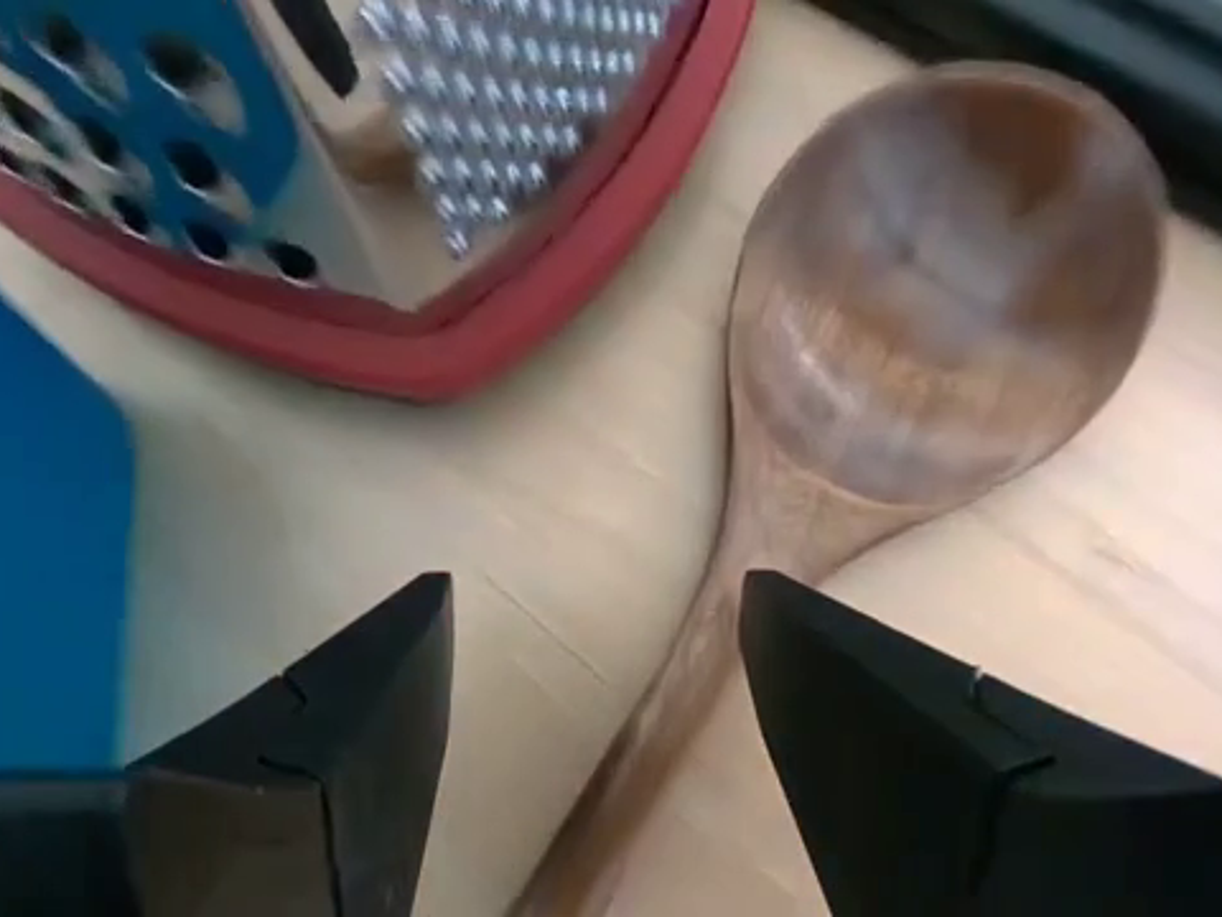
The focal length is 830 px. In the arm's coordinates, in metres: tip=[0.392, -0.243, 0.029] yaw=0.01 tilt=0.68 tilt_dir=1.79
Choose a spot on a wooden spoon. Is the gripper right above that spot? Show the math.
Wooden spoon: pixel (920, 284)
Spot straight below the gripper: (609, 628)
Error right in the picture ~ 0.053 m
Error up in the picture ~ 0.053 m
Picture right, in the arm's axes = (cos(yaw), sin(yaw)) = (cos(0.01), sin(0.01)) = (1.000, 0.010)
Picture up, in the arm's axes = (-sin(yaw), cos(yaw)) = (-0.010, 1.000)
Move = error right * picture right + error up * picture up = 0.053 * (1.000, 0.010) + 0.053 * (-0.010, 1.000) = (0.052, 0.054) m
Target = tip + move = (0.392, -0.243) + (0.052, 0.054) = (0.444, -0.189) m
Length of the move = sqrt(0.052**2 + 0.054**2) = 0.075 m
Lined up (within 0.02 m)? 0.075 >= 0.02, so no
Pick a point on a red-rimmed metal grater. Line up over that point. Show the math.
Red-rimmed metal grater: pixel (362, 179)
Spot straight below the gripper: (609, 628)
Error right in the picture ~ -0.023 m
Error up in the picture ~ 0.042 m
Picture right, in the arm's axes = (cos(yaw), sin(yaw)) = (cos(0.01), sin(0.01)) = (1.000, 0.010)
Picture up, in the arm's axes = (-sin(yaw), cos(yaw)) = (-0.010, 1.000)
Move = error right * picture right + error up * picture up = -0.023 * (1.000, 0.010) + 0.042 * (-0.010, 1.000) = (-0.023, 0.042) m
Target = tip + move = (0.392, -0.243) + (-0.023, 0.042) = (0.369, -0.201) m
Length of the move = sqrt((-0.023)**2 + 0.042**2) = 0.048 m
Already lined up (within 0.02 m)? 0.048 >= 0.02, so no
